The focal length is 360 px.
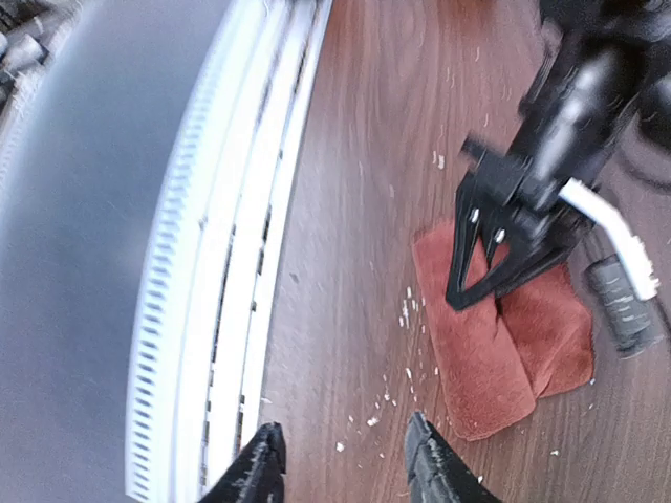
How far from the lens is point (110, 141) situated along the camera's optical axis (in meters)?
0.34

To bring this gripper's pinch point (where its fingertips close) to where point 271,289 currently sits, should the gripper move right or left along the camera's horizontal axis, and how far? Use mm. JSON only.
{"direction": "left", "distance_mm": 57}

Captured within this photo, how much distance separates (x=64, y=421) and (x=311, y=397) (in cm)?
28.2

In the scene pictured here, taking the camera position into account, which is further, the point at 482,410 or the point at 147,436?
the point at 147,436

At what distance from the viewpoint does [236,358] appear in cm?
27.0

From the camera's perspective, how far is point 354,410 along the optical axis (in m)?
0.25

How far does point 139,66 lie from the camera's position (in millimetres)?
365

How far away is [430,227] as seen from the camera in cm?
27.8

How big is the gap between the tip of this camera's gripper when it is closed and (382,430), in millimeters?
177

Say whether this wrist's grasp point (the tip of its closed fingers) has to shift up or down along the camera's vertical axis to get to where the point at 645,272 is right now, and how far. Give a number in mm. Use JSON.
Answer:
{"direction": "up", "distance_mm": 43}

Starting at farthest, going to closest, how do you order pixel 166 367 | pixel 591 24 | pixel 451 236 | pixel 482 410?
pixel 166 367 > pixel 451 236 > pixel 482 410 > pixel 591 24

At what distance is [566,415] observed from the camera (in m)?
0.23

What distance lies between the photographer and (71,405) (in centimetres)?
27.1

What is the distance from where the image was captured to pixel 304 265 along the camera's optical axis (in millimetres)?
282

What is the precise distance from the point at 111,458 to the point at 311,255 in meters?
0.28

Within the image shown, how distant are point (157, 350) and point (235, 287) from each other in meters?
0.09

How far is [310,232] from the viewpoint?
0.29m

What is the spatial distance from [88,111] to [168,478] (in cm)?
43.8

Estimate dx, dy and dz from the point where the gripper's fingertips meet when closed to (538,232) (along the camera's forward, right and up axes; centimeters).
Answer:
(6.5, 9.6, 6.3)

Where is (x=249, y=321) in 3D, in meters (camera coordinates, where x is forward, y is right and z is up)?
(0.276, -0.074, -0.058)

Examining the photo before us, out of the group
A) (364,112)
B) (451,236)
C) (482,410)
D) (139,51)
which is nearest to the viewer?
(482,410)

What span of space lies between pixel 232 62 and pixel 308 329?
0.963 ft

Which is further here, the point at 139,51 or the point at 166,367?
the point at 139,51

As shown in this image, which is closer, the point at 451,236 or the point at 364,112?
the point at 451,236

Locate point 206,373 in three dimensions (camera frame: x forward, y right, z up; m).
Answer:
(0.269, -0.112, -0.103)

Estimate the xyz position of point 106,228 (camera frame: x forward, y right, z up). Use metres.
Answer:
(0.311, -0.241, 0.021)

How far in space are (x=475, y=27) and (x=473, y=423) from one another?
388 mm
